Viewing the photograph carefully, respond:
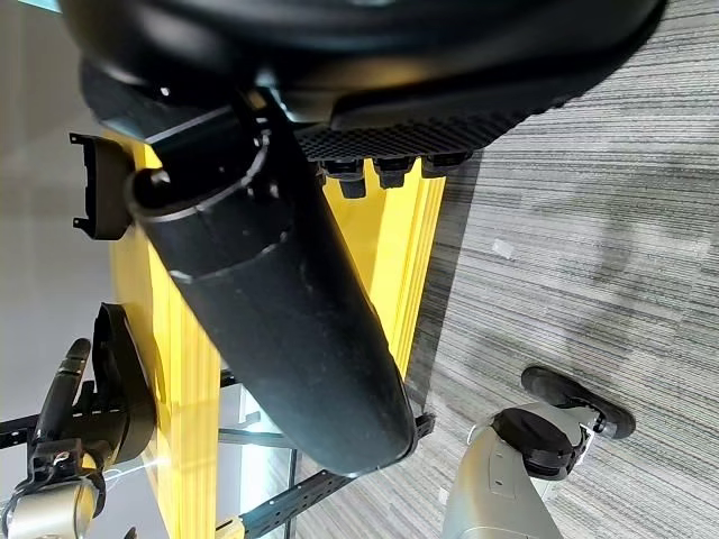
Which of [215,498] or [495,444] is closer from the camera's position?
[495,444]

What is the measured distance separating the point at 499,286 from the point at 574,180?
0.774 ft

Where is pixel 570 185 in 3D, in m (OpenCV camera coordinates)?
(0.377, -0.167, 0.600)

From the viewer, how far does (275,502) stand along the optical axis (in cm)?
59.6

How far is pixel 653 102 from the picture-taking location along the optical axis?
0.511m

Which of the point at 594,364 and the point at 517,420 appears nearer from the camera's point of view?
the point at 517,420

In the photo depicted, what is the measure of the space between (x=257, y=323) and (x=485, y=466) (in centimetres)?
35.8

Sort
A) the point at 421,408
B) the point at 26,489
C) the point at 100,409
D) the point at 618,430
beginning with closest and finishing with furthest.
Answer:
the point at 26,489 < the point at 100,409 < the point at 618,430 < the point at 421,408

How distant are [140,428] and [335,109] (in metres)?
0.545

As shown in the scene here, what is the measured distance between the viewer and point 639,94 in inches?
20.52

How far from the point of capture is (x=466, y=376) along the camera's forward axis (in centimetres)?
77.0

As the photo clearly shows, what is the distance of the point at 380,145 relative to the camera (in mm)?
77

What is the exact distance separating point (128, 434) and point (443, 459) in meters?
0.690

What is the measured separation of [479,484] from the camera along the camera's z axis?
1.026 feet

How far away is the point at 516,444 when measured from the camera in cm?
37.4

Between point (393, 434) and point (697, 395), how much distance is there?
665 millimetres

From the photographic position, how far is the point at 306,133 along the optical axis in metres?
0.064

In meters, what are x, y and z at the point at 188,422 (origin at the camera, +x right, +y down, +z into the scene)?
(-0.212, 0.178, 0.417)

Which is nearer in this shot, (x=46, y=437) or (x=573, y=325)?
(x=46, y=437)

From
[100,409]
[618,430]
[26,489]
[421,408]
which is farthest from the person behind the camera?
[421,408]

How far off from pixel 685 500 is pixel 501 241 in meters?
0.514

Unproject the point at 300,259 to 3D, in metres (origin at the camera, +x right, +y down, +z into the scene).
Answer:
(-0.011, -0.004, 0.061)

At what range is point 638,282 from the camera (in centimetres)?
54.4
